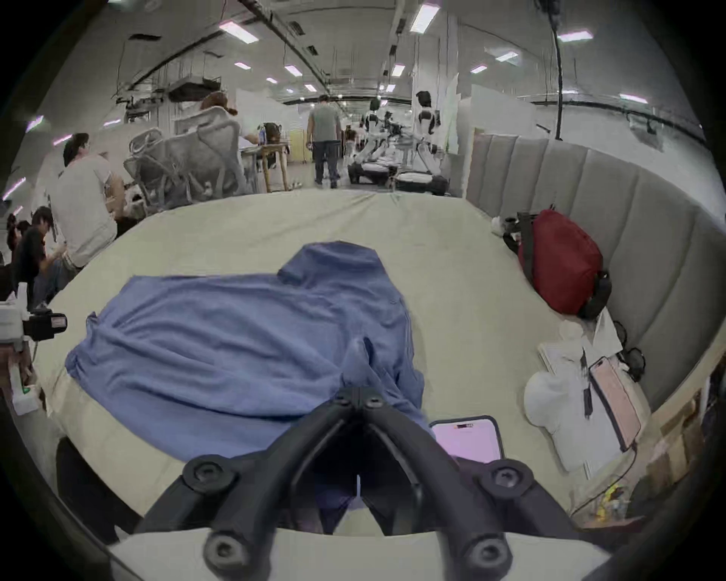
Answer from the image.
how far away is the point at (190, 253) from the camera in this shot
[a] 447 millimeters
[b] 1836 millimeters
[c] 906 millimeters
[a] 447 millimeters
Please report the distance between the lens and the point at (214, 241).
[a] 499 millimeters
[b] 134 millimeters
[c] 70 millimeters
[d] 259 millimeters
[a] 499 millimeters
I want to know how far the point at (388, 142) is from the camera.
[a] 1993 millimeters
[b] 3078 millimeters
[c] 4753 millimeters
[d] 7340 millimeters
[b] 3078 millimeters
